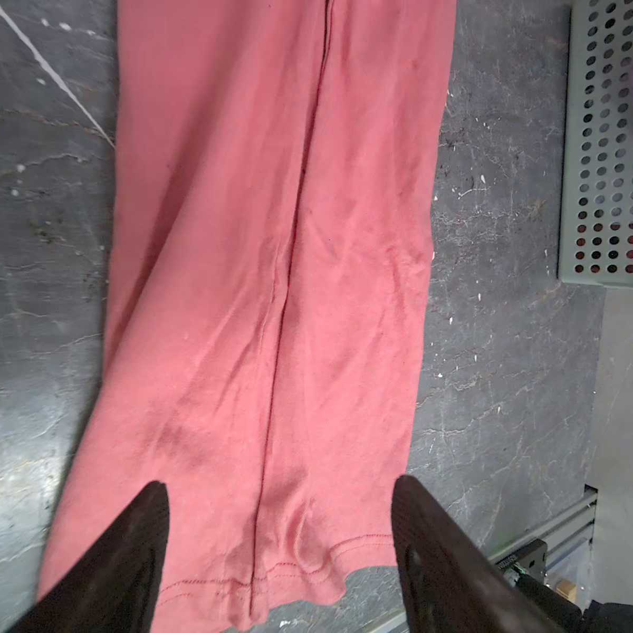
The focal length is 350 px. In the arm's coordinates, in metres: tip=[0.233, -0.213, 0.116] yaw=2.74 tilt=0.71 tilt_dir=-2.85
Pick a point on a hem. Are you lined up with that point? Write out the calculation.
Hem: at (270, 576)
Going straight down, the gripper lands at: (165, 400)
Error right in the picture ≈ 0.054 m
Error up in the picture ≈ -0.101 m
Picture right, in the arm's axes = (cos(yaw), sin(yaw)) = (cos(2.74), sin(2.74)) = (-0.920, 0.391)
Picture up, in the arm's axes = (-sin(yaw), cos(yaw)) = (-0.391, -0.920)
Move = error right × picture right + error up × picture up = 0.054 × (-0.920, 0.391) + (-0.101) × (-0.391, -0.920) = (-0.010, 0.114) m
Goal = tip + move = (0.233, -0.213) + (-0.010, 0.114) = (0.223, -0.099) m
Distance to move = √((-0.010)² + 0.114²) = 0.114 m
Lined up (within 0.02 m)? 0.114 ≥ 0.02, so no
